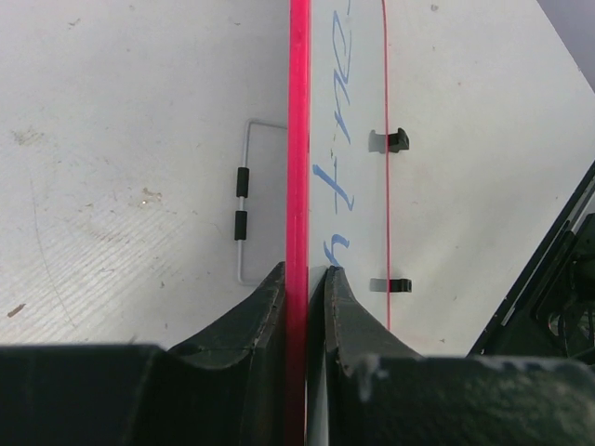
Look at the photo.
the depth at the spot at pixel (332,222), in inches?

approx. 6.0 inches

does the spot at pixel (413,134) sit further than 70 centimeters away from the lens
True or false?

false

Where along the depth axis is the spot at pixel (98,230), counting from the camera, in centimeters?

approx. 32.7 centimeters

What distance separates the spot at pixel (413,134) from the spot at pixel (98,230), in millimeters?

approx. 331 millimeters

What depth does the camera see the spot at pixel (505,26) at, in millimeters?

approx. 527 millimeters

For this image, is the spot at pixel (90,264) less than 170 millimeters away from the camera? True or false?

false

